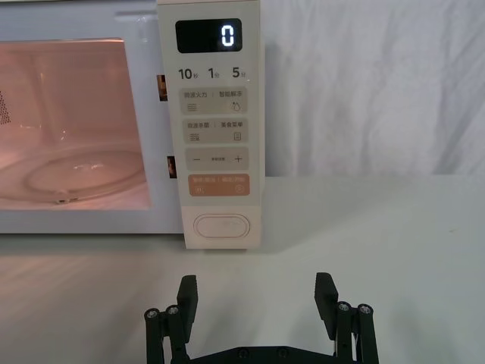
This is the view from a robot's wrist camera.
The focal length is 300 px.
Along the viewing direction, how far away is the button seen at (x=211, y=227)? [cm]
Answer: It's about 30.6 centimetres away.
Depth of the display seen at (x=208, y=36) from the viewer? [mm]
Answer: The display seen at (x=208, y=36) sits about 235 millimetres away.
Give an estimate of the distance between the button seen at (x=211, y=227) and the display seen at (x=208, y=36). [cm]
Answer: Around 17.6 centimetres, point to point.
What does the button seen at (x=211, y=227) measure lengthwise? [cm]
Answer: 5.7 centimetres or so.
